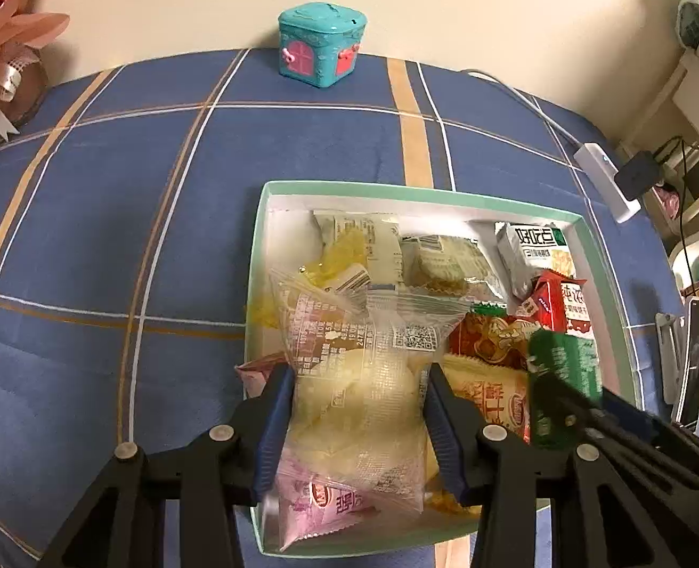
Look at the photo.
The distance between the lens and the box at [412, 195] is 23.7 centimetres.
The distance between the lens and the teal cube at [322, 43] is 26.6 centimetres.
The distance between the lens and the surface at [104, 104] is 27.8 centimetres.
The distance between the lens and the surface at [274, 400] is 9.3 centimetres.
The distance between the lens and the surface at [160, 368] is 18.1 centimetres.
